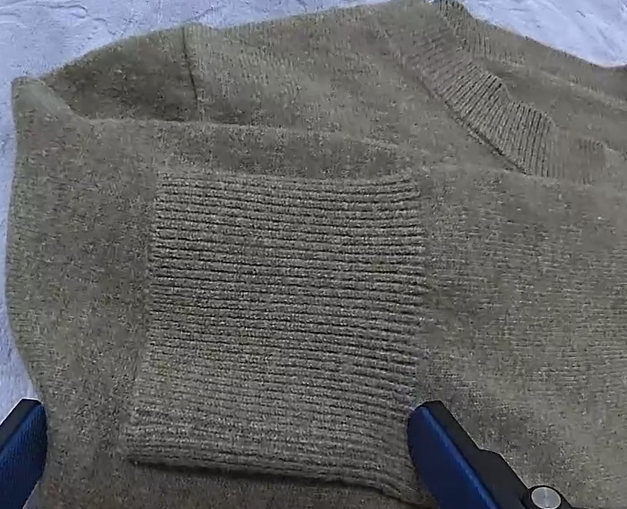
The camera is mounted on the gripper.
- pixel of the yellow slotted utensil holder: can't see any yellow slotted utensil holder
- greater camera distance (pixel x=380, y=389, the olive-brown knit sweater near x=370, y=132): the olive-brown knit sweater near x=370, y=132
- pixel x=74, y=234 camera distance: 11.0cm
